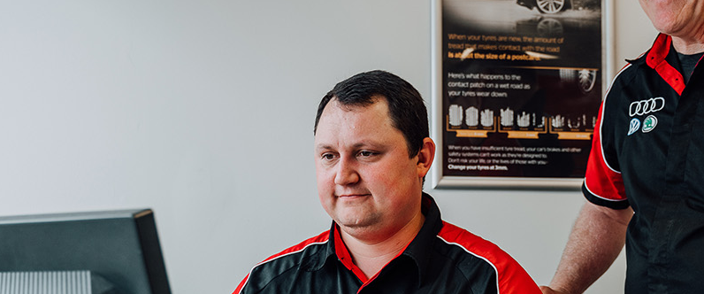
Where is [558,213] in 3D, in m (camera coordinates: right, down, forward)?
(0.61, 0.20, 2.36)

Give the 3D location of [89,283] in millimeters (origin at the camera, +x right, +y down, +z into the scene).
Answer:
(-237, 125, 772)

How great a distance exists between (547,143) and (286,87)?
775mm

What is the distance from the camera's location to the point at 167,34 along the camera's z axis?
94.0 inches

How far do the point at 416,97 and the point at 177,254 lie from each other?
3.60ft

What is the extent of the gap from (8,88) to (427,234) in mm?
1449

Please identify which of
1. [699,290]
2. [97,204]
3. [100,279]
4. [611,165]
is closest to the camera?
[100,279]

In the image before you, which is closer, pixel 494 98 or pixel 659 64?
pixel 659 64

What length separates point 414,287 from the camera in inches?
55.9

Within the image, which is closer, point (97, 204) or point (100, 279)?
point (100, 279)

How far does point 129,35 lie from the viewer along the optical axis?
2.39 m

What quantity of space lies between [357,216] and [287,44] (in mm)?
1079

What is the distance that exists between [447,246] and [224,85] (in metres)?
1.11

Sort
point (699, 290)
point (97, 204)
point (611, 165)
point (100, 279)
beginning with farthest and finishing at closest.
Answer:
point (97, 204) > point (611, 165) > point (699, 290) > point (100, 279)

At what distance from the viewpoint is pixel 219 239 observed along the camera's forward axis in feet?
7.69

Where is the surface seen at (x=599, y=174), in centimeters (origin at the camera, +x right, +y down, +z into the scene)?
(52, 6, 166)

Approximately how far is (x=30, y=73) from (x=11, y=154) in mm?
230

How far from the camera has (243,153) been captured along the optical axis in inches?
92.7

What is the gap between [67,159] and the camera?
2.34m

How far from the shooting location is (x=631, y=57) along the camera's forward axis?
244cm

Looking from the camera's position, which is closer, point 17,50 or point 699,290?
point 699,290

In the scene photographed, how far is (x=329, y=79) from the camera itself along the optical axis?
2.38 meters

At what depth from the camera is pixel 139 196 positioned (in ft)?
7.71
